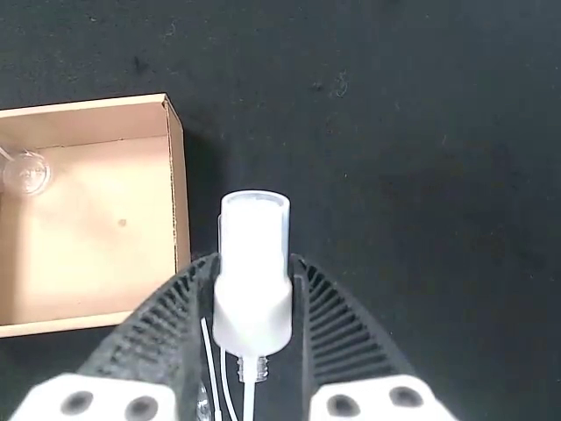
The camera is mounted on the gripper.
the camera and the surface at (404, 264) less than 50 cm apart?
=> Yes.
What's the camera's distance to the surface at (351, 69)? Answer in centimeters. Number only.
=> 33.2
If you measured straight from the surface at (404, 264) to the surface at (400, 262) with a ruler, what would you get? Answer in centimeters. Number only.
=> 0.3
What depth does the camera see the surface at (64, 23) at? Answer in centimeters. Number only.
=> 35.7
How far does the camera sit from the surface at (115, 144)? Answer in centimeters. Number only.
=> 32.3
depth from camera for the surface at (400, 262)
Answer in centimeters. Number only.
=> 29.3
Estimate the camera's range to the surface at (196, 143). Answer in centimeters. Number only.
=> 32.4
